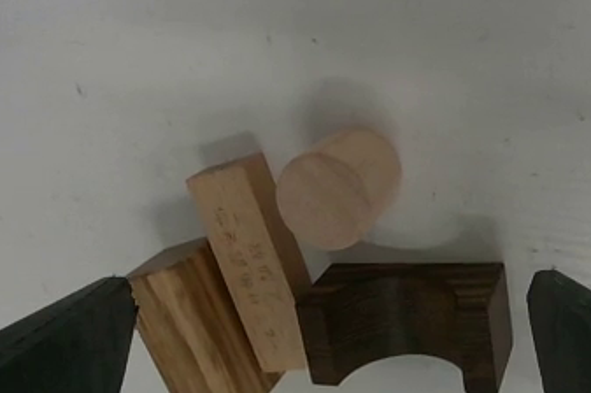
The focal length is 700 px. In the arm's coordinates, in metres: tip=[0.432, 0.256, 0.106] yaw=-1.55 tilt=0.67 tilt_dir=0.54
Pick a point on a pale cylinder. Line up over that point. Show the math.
Pale cylinder: pixel (337, 188)
Where the gripper would land: (425, 191)
Gap right in the image ≈ -0.017 m
Gap up in the image ≈ 0.008 m
Image right, in the arm's axes = (cos(yaw), sin(yaw)) = (cos(-1.55), sin(-1.55)) = (0.021, -1.000)
Image up, in the arm's axes = (-sin(yaw), cos(yaw)) = (1.000, 0.021)
Move = gap right × image right + gap up × image up = -0.017 × (0.021, -1.000) + 0.008 × (1.000, 0.021) = (0.008, 0.017) m
Target = tip + move = (0.432, 0.256) + (0.008, 0.017) = (0.440, 0.273) m
Distance to move = √(0.008² + 0.017²) = 0.019 m
Lined up before the move (within 0.02 m)? 0.019 < 0.02, so yes
